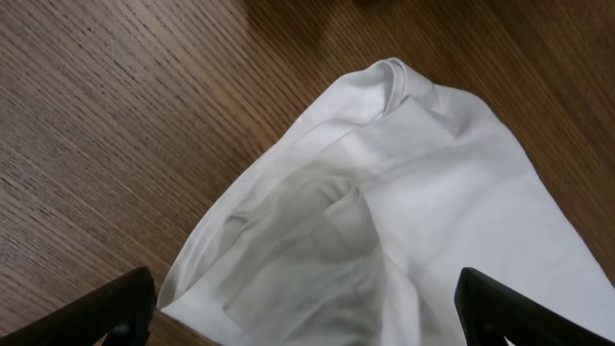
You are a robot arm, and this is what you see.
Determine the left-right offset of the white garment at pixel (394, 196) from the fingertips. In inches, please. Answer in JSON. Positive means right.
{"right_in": 1.7}
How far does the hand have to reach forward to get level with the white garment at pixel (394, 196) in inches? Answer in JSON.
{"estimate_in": 2.3}
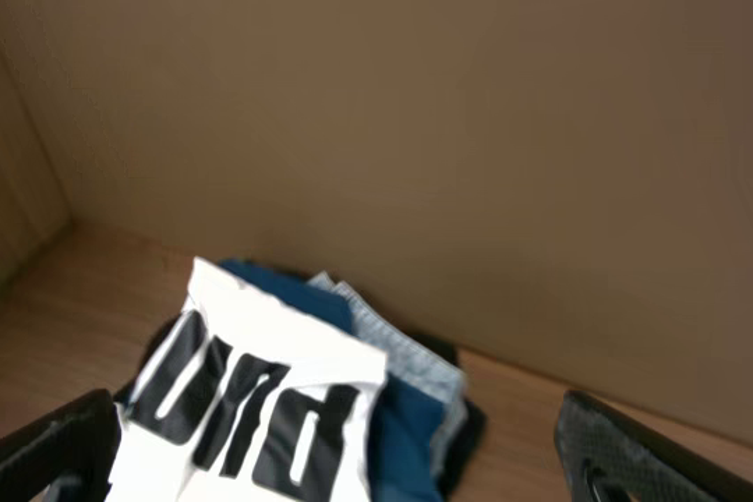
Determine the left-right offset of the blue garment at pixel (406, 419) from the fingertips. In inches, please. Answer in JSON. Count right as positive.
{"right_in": 2.0}
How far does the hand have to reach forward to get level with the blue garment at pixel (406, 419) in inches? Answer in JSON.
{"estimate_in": 7.1}
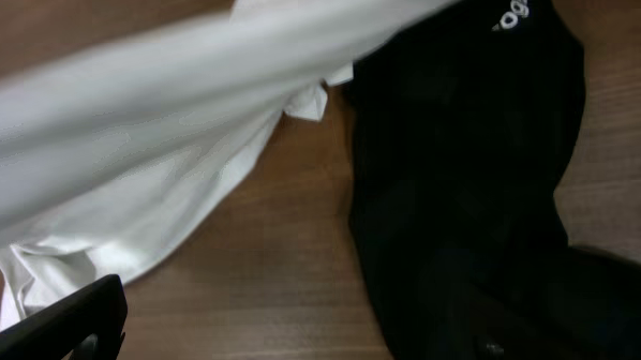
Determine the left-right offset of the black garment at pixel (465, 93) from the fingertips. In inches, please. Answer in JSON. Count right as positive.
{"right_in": 4.0}
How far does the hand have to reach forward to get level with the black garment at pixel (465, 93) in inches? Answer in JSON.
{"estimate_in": 5.2}
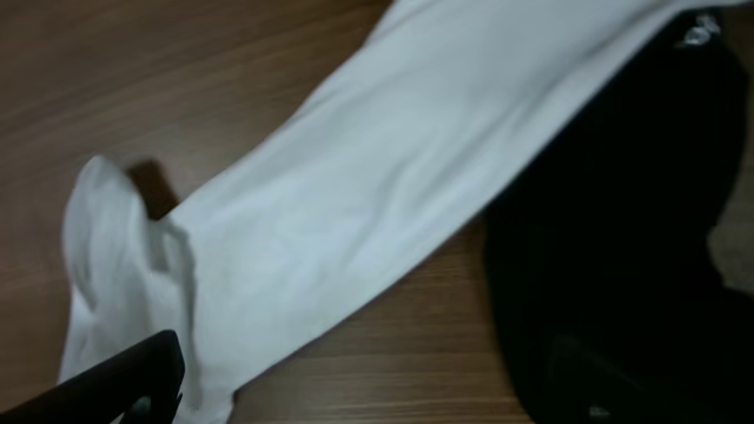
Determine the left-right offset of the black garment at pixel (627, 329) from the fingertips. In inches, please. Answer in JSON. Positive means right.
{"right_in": 5.8}
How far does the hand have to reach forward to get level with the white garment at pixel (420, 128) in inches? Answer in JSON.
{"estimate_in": 5.3}
